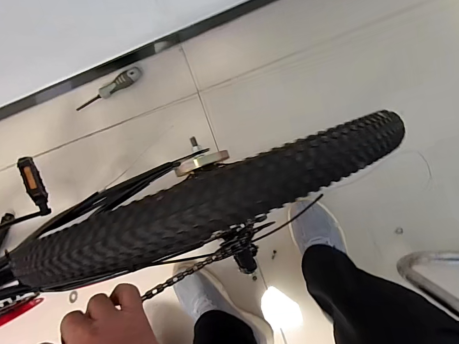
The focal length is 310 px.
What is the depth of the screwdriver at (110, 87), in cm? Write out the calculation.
Edges: (75, 109), (142, 73)
Physical size across the view: about 18.4 cm
Size in pixels = sqrt((142 - 75)^2 + (109 - 73)^2) = 76 px
Depth = focal length * physical size / size in pixels = 310 * 18.4 / 76 = 75.1 cm
